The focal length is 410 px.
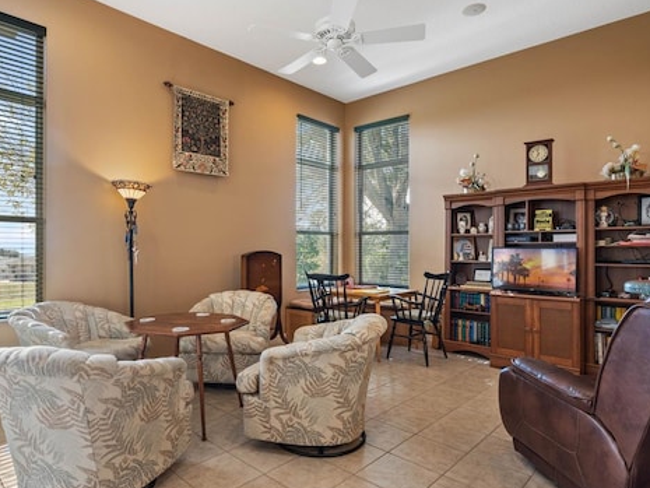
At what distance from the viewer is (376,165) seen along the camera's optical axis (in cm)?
662

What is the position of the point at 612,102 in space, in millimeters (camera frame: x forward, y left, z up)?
(4753, -3046, 1497)

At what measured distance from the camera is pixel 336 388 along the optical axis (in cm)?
255

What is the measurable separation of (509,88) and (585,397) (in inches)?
172

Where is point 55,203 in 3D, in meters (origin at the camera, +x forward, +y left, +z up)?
(3.63, 2.51, 0.38)

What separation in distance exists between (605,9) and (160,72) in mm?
4647

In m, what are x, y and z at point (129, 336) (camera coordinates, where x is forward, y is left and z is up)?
(3.64, 1.82, -0.86)

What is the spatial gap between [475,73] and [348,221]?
2.71 meters

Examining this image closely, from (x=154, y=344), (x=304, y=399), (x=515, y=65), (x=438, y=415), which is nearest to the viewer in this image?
(x=304, y=399)

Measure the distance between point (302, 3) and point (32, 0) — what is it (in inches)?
96.9

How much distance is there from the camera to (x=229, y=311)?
13.9ft

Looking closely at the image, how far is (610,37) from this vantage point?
477 cm

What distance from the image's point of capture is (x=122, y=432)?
1925 millimetres

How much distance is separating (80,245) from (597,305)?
520 centimetres

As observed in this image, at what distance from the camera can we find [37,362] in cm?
172

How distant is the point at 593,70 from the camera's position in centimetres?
487

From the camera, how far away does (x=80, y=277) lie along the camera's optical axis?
3.78 meters

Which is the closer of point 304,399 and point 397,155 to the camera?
point 304,399

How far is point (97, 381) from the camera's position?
181cm

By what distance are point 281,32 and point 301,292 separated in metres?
3.77

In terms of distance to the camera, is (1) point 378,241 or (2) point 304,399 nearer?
(2) point 304,399

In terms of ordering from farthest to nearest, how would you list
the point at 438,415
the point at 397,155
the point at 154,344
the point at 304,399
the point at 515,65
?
the point at 397,155 > the point at 515,65 > the point at 154,344 > the point at 438,415 > the point at 304,399

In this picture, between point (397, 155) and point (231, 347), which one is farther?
point (397, 155)
